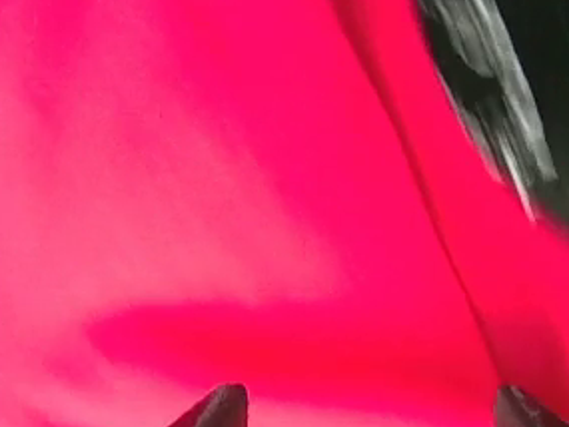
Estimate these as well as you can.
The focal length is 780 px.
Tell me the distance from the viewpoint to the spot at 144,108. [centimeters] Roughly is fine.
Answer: Approx. 24 cm.
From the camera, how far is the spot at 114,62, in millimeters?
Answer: Approx. 240 mm.
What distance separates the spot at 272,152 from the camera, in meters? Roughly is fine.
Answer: Approx. 0.23 m.
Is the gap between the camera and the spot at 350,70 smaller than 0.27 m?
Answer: Yes.
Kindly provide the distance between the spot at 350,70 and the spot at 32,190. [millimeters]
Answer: Approx. 117 mm.
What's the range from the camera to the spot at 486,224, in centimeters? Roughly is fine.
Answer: Approx. 21 cm.
